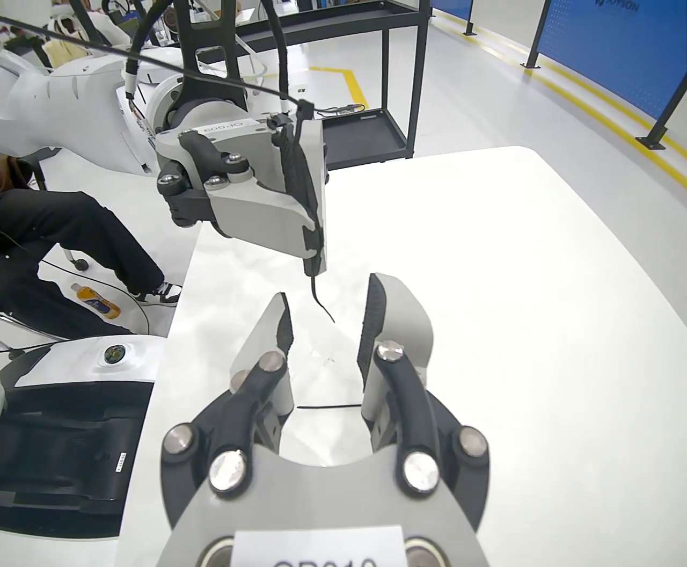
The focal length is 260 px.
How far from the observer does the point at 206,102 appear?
0.155 m

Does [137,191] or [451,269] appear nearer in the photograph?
[451,269]

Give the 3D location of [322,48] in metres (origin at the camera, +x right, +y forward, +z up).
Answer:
(-0.079, 2.823, 2.801)

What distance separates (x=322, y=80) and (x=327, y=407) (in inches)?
109.46

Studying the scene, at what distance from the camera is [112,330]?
904mm

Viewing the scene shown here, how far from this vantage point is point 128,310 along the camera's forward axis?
1.140m

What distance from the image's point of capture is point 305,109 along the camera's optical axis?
94 millimetres

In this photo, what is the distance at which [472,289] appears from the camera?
29.1 centimetres

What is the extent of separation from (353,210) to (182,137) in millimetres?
303

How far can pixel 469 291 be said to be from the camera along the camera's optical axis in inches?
11.44

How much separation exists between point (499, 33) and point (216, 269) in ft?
12.305

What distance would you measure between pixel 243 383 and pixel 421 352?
0.197 ft

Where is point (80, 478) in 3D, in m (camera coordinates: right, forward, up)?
(-0.552, 0.534, -0.426)

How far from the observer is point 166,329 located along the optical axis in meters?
1.060

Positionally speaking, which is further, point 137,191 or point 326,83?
point 326,83

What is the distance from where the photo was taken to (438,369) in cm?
24.9

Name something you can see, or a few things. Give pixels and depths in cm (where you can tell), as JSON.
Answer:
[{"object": "tabletop", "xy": [510, 269], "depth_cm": 29.7}, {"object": "zip tie", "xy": [318, 302]}]

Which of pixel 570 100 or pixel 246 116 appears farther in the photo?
pixel 570 100
